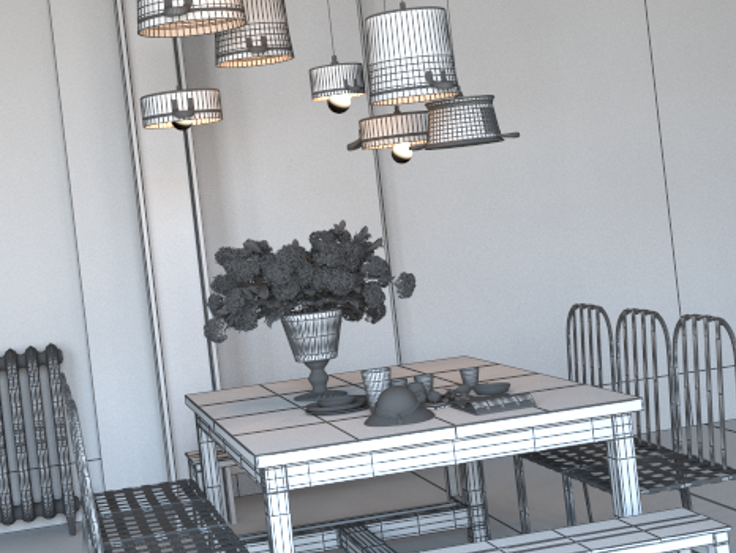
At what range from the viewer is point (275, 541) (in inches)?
165

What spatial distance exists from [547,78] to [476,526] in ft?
10.0

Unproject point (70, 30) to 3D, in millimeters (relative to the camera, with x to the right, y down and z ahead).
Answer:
(-1560, -1287, 7250)

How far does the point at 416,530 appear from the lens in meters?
5.99

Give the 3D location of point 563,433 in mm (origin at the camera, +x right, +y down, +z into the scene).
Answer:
(606, 488, 4405)

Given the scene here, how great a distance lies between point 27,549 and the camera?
6927mm

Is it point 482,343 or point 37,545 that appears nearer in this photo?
point 37,545

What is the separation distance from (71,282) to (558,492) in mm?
2761

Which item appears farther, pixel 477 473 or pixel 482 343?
pixel 482 343

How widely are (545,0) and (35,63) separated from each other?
2.92 metres

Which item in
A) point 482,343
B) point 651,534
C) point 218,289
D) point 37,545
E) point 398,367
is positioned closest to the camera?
point 651,534

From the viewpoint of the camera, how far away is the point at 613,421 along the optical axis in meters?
4.45

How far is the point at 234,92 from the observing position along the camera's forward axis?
294 inches

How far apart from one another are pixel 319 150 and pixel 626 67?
1.95m

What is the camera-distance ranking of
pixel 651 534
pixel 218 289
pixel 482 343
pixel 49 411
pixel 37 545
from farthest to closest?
1. pixel 482 343
2. pixel 49 411
3. pixel 37 545
4. pixel 218 289
5. pixel 651 534

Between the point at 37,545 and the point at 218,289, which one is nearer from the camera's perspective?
the point at 218,289

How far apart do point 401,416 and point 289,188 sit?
329 centimetres

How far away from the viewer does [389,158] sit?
786 centimetres

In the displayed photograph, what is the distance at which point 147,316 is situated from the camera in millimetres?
7379

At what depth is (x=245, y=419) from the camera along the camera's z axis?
4.91 m

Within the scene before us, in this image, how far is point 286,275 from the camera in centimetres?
496

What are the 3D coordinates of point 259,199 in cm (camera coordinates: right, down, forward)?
(-58, -41, 751)

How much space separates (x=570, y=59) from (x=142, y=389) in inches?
122
